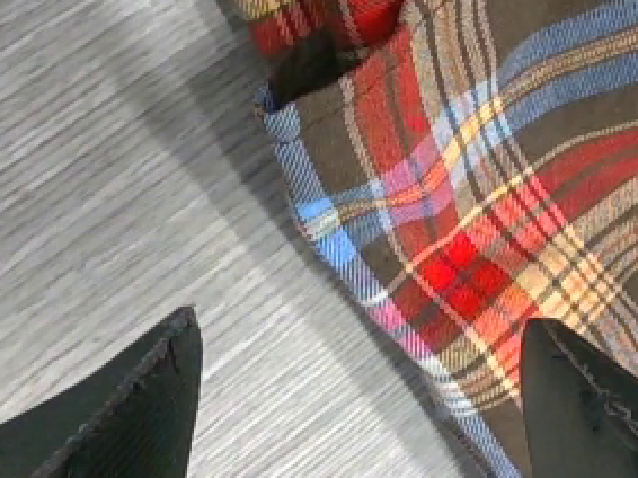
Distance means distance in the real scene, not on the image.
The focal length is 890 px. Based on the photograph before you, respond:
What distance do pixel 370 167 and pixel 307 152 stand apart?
0.60 inches

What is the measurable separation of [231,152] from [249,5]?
0.114 ft

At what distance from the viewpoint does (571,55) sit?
20.0 cm

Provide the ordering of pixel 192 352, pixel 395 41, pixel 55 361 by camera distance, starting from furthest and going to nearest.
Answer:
pixel 55 361
pixel 395 41
pixel 192 352

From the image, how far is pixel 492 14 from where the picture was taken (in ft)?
0.607

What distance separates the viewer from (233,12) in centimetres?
19.0

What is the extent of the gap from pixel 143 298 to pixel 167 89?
0.047 m

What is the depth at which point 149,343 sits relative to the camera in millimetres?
131

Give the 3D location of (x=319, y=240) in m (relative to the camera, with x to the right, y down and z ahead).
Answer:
(0.000, 0.000, 0.190)

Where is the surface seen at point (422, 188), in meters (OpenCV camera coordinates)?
(0.023, -0.011, 0.193)

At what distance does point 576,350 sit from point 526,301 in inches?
3.45

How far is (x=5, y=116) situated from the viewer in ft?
0.587

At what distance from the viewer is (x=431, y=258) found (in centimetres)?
20.4

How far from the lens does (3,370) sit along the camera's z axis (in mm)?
195

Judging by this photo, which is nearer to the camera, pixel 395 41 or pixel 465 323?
pixel 395 41

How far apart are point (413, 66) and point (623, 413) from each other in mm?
96

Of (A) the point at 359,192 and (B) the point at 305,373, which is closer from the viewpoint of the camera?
(A) the point at 359,192

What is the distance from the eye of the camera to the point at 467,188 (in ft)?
0.672

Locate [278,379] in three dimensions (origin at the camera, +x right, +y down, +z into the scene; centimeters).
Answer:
(-1.0, 3.5, 22.4)

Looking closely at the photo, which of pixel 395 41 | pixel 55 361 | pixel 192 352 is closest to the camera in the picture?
pixel 192 352

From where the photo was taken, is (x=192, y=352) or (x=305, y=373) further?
(x=305, y=373)

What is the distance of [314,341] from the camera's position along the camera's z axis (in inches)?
8.84

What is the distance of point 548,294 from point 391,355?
4.7cm
